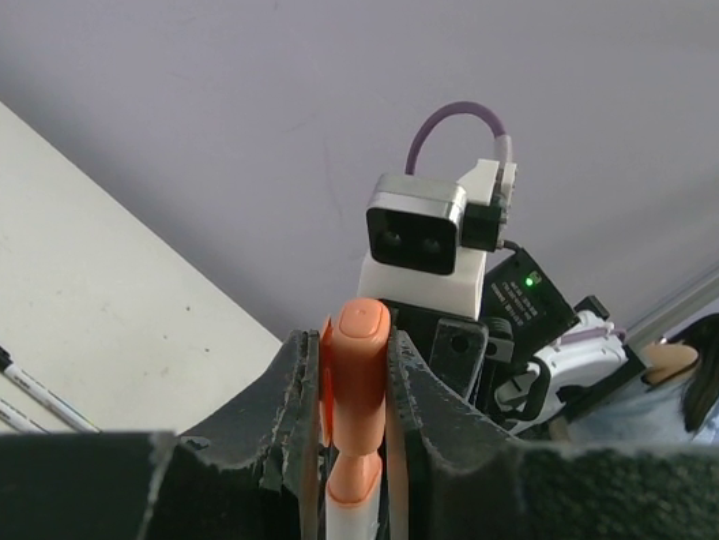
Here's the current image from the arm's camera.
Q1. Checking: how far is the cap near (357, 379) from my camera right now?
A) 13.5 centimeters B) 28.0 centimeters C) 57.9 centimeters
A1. A) 13.5 centimeters

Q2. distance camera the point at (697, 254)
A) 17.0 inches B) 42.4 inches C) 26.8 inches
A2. C) 26.8 inches

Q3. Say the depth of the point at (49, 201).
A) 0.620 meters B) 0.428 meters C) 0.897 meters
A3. A) 0.620 meters

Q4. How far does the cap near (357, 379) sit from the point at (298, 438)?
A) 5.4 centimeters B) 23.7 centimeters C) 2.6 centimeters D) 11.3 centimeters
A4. A) 5.4 centimeters

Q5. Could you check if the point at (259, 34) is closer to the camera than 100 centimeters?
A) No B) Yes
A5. B) Yes

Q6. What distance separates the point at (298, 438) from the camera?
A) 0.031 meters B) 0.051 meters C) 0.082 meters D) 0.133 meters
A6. C) 0.082 meters

